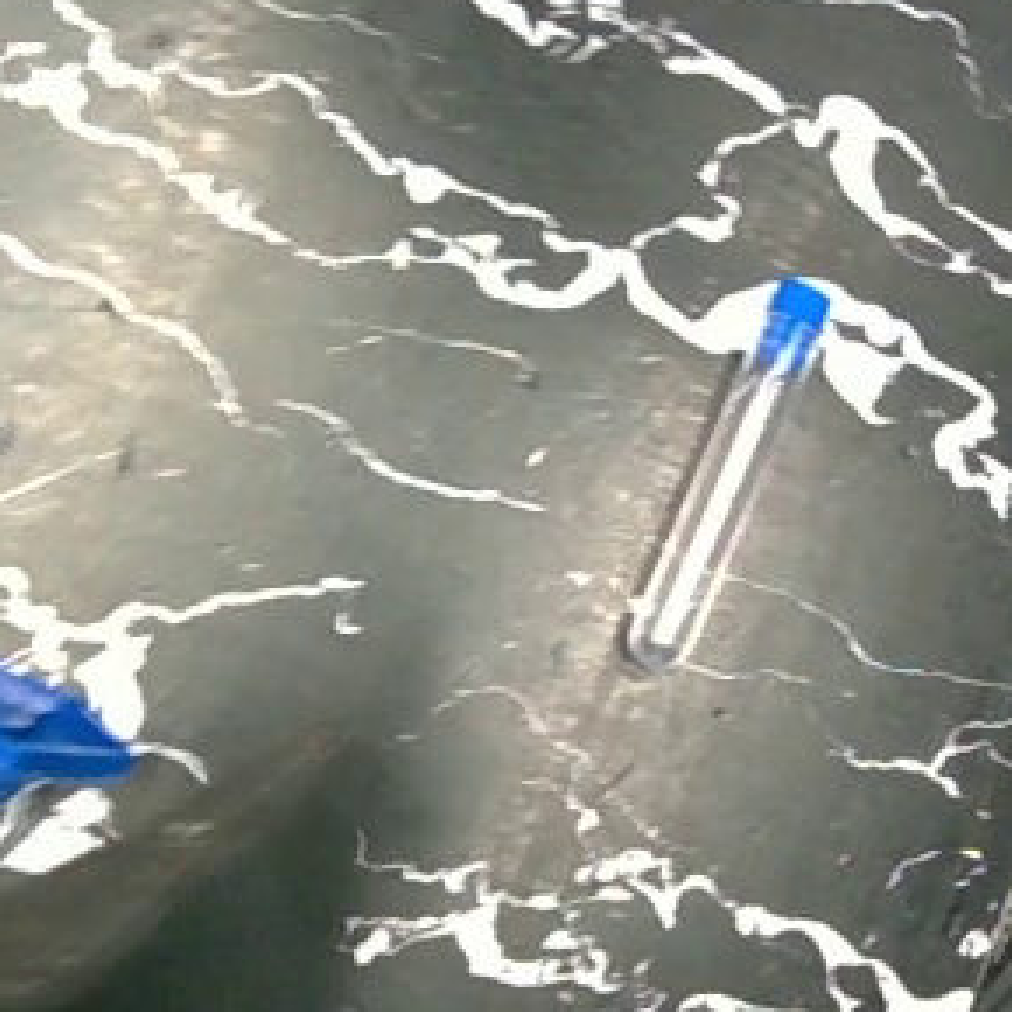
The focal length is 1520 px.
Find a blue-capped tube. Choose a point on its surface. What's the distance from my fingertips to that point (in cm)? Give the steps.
Where the fingertips would meet: at (694, 762), depth ≈ 14.9 cm
Blue-capped tube: at (719, 488), depth ≈ 31.5 cm
Ahead = object depth - fingertip depth = 31.5 - 14.9 = 16.6 cm
Right of the fingertips ≈ 0.3 cm
Down from the fingertips ≈ -3.7 cm
Distance = √(ahead² + right² + down²) = √(16.6² + 0.3² + (-3.7)²) = 17.0 cm
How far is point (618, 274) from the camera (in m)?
0.309
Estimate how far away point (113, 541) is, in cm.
28.0
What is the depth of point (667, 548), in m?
0.311
